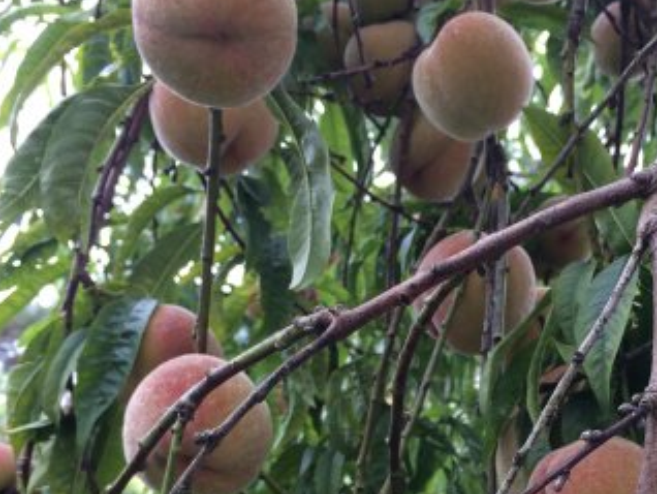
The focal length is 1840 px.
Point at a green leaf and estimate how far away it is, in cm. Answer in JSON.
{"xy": [306, 193], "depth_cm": 79.4}
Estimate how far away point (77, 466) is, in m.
0.828
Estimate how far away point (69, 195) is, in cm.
83.4
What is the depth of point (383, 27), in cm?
106.7
